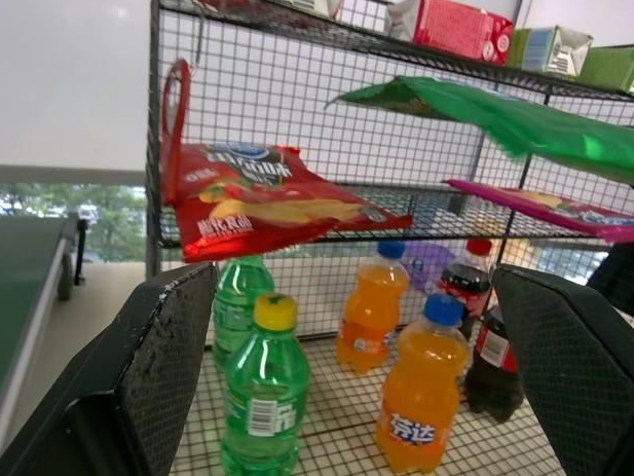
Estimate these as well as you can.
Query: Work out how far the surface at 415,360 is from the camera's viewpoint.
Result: The camera is 12.6 inches from the surface at 415,360.
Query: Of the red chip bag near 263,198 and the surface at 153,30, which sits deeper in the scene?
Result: The red chip bag near 263,198, I'd say.
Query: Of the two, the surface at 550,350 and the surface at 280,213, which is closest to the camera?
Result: It's the surface at 550,350.
